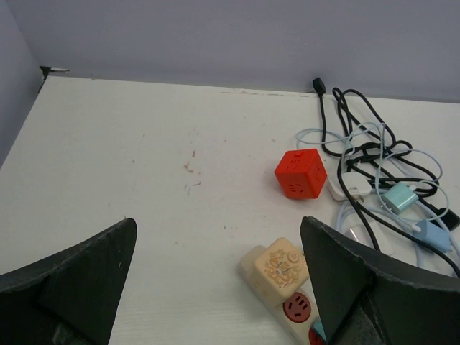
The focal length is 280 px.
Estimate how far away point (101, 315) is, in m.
0.106
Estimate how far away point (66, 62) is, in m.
0.600
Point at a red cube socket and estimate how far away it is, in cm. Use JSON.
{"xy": [300, 174], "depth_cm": 42.4}
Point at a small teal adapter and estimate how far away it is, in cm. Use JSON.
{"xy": [399, 195], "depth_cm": 47.7}
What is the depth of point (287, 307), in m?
0.350
